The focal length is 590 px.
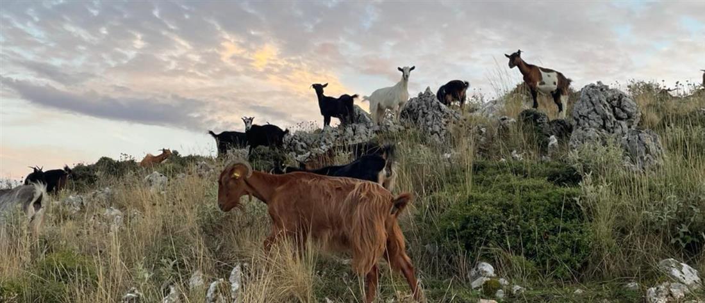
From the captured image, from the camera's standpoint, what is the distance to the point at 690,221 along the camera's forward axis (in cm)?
654

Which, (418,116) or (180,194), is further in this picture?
(418,116)

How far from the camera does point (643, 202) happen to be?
280 inches

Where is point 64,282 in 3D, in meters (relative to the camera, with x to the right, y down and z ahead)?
(-2.98, 1.35, 6.12)

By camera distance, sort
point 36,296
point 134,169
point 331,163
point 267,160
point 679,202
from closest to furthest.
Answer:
point 36,296
point 679,202
point 331,163
point 267,160
point 134,169

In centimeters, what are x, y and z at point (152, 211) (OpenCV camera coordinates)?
(-299, 90, 885)

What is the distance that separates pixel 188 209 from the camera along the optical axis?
336 inches

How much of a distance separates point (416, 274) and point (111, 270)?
10.3 ft

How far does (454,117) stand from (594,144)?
14.5 ft

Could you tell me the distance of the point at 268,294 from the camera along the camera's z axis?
16.5 ft

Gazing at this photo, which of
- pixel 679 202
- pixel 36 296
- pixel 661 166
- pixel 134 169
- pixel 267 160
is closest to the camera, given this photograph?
pixel 36 296

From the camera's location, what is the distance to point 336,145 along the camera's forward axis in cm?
1162

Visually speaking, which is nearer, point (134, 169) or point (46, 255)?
point (46, 255)

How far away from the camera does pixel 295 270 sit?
5.52 meters

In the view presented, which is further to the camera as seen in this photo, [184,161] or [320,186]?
[184,161]

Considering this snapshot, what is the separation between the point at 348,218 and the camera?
5.53m

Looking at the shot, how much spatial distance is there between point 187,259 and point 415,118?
28.0 ft

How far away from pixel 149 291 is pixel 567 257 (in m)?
4.24

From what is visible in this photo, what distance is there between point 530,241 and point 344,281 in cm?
214

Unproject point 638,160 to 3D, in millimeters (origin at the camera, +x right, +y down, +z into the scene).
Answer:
(4343, 136, 8977)

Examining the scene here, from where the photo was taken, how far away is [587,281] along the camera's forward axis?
20.2 ft

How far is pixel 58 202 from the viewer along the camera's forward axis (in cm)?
1195

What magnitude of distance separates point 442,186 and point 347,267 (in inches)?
121
